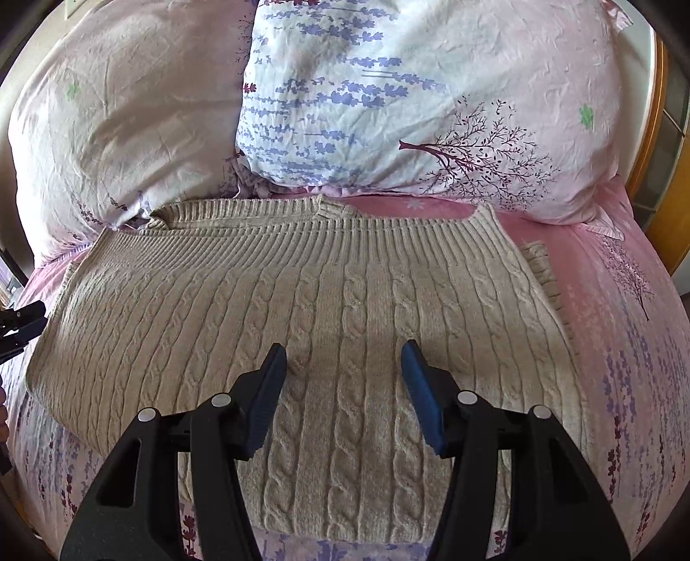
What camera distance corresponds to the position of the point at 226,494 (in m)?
0.04

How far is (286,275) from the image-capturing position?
0.17 m

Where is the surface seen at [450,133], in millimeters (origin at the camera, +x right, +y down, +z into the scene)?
(79, -110, 166)

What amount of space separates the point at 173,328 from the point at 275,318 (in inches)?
2.69

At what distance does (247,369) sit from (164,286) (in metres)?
0.10

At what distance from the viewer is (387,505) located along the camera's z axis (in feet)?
0.27

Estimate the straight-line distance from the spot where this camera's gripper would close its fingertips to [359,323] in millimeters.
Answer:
18

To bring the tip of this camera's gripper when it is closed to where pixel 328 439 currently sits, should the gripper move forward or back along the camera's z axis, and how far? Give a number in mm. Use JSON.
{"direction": "back", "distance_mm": 26}

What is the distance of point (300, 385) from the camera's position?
0.388ft

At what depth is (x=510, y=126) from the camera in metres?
0.15

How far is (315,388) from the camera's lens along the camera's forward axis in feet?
0.39

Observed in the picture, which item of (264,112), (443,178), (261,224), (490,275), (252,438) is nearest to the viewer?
(252,438)

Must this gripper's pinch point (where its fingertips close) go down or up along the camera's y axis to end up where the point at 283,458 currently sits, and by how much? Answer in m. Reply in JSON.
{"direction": "down", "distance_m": 0.044}

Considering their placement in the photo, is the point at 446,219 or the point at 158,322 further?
the point at 446,219

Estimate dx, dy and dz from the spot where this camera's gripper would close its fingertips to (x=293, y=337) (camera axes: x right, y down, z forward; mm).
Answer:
(-27, -7, 6)

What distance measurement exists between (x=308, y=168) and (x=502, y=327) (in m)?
0.19

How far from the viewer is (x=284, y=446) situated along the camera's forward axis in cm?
10.1

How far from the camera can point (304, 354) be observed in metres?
0.13

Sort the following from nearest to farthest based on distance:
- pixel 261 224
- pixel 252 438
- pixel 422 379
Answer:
pixel 252 438
pixel 422 379
pixel 261 224

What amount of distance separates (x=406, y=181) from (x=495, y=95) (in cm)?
10.7

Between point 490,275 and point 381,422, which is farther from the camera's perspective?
point 490,275

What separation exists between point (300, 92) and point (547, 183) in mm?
217

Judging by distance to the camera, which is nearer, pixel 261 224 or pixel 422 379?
pixel 422 379

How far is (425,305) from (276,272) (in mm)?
95

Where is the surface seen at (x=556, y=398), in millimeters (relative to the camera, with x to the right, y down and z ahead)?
(114, 63, 98)

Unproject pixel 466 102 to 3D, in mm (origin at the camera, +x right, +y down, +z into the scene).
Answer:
(88, -128, 145)

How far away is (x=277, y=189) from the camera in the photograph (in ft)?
0.84
